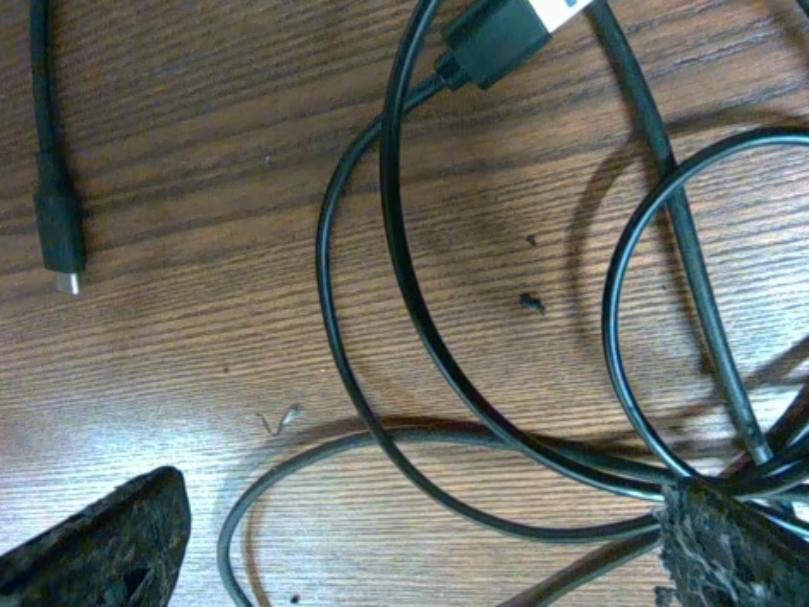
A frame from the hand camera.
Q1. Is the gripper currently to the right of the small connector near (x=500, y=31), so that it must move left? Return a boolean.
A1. false

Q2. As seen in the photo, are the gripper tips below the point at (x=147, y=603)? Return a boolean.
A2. false

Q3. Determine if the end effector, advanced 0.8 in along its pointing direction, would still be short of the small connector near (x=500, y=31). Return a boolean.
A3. true

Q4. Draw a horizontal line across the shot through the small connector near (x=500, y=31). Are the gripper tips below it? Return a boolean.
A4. true

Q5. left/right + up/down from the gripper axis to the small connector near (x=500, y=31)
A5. 0.5 in right, then 2.9 in up

